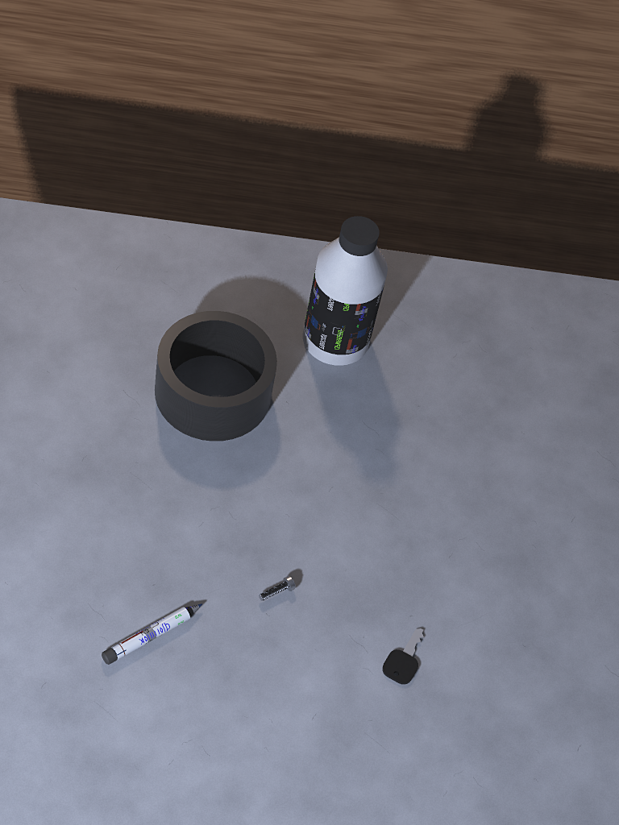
1. Say how far the pen @ (148, 634) is from the key @ (403, 661). Answer in meters. Tell me briefly.
Around 0.19 meters.
2. what is distance of the point at (380, 245) to the camera
Answer in meters. Answer in a sentence.
I'd say 1.94 meters.
3. Camera-to-key @ (403, 661) range, in meters? Tell me briefly.
Approximately 1.23 meters.
4. What's the depth to the pen @ (148, 634), in meters? Tell me briefly.
Somewhere near 1.21 meters.
